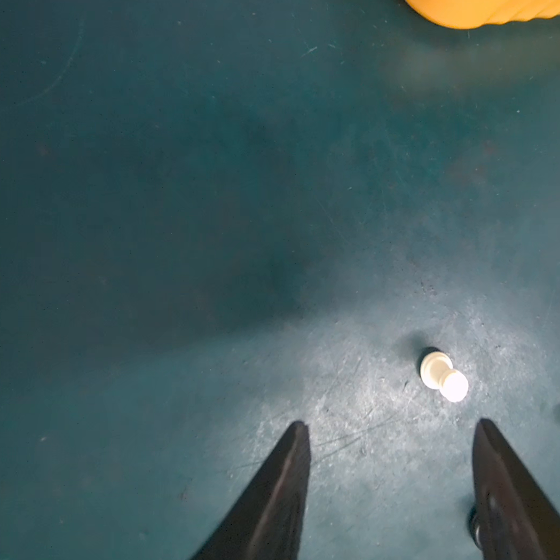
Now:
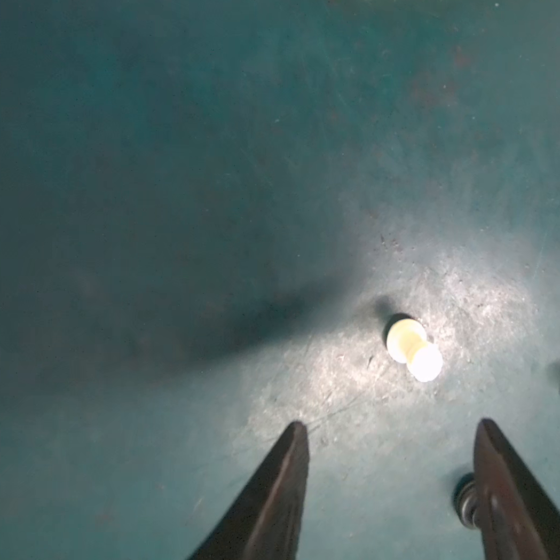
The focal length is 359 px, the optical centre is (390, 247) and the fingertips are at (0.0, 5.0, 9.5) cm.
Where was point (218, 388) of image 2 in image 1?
[284, 395]
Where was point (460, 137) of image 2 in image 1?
[487, 209]
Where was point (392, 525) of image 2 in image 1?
[414, 538]
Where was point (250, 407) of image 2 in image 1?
[307, 414]
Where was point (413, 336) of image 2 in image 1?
[443, 365]
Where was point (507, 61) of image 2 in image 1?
[525, 153]
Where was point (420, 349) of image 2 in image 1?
[449, 376]
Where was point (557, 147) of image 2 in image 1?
out of view
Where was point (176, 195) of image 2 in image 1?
[273, 238]
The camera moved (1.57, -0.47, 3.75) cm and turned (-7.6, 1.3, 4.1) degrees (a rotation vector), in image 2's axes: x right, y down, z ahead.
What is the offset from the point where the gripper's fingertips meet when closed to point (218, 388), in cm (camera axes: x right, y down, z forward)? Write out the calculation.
Match in image 1: (284, 395)
Lens distortion: small
Without the rotation = (284, 395) rotated by (7.6, -1.3, -4.1) degrees = (289, 350)
Shift in x = 289 - 218 = 71 px
Pixels from centre = 289 - 390 = -101 px
Depth = (focal length · move right - pixels from centre · move ahead) / shift = (359 · 1.57 - (-101) · 3.75) / 71 = (563.63 - (-378.75)) / 71 = 942.38 / 71 = 13.3 cm
Right of the camera ≈ -6.4 cm
Down from the camera ≈ 4.9 cm
From the fingertips = (right, down, depth) - fingertips = (-6.4, 4.9, 13.3) - (0.0, 5.0, 9.5) = (-6.4, -0.1, 3.8) cm
Would closing now pinch that exact spot? no
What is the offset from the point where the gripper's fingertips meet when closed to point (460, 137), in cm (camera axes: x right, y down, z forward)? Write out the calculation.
Match in image 1: (487, 209)
Lens distortion: small, but non-square pixels can throw off triangulation
Depth ≈ 15.3 cm
Right of the camera ≈ 3.0 cm
Down from the camera ≈ -4.3 cm
From the fingertips = (right, down, depth) - fingertips = (3.0, -4.3, 15.3) - (0.0, 5.0, 9.5) = (3.0, -9.3, 5.8) cm
Would closing now pinch that exact spot? no
